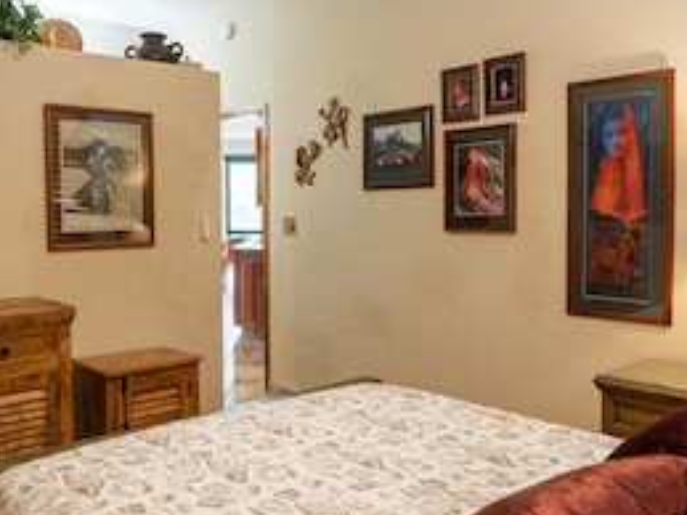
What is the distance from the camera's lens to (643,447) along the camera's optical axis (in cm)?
134

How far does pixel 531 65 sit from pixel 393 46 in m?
0.91

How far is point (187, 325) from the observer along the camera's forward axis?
3.73 meters

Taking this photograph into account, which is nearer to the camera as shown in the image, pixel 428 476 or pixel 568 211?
pixel 428 476

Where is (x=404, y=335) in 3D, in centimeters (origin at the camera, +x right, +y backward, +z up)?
(33, -397, -45)

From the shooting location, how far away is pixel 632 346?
3.03 meters

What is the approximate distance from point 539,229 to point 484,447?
68.7 inches

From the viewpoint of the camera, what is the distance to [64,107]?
3.20 meters

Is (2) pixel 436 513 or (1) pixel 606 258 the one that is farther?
(1) pixel 606 258

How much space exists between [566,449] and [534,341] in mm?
1620

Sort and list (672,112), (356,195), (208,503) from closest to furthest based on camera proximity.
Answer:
(208,503) → (672,112) → (356,195)

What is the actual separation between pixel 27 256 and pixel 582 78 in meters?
2.68

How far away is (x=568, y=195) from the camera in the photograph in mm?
3190

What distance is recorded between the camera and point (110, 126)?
3.38 metres

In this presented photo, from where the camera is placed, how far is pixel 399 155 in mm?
3922

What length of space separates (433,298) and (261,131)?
6.49 ft

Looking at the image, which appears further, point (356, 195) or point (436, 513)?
point (356, 195)

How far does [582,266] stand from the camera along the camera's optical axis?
3164mm

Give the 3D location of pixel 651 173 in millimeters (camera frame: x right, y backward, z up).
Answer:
(1260, -2931, 349)

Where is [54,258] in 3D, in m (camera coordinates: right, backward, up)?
(-1.41, -3.22, -0.01)

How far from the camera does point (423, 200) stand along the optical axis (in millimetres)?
3835

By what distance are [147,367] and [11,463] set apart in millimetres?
1316

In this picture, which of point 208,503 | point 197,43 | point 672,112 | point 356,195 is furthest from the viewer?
point 197,43
